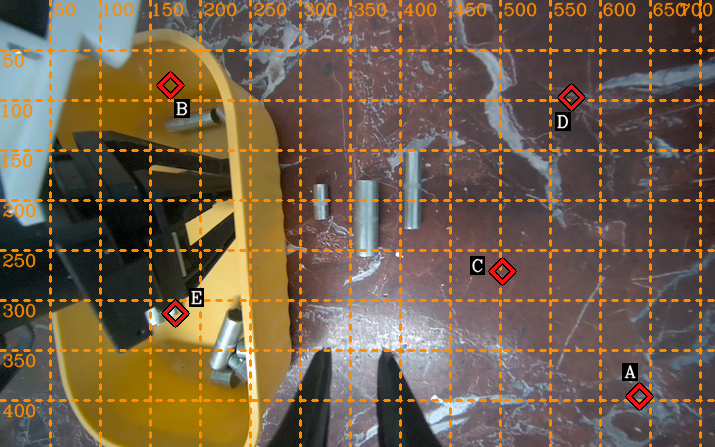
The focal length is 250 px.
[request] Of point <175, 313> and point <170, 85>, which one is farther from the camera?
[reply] point <175, 313>
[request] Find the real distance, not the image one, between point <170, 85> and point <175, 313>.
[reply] about 17 cm
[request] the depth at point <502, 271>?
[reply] about 16 cm
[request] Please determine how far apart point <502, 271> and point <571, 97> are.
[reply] about 10 cm
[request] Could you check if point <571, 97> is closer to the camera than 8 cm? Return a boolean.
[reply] false
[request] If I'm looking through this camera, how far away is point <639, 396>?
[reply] about 15 cm
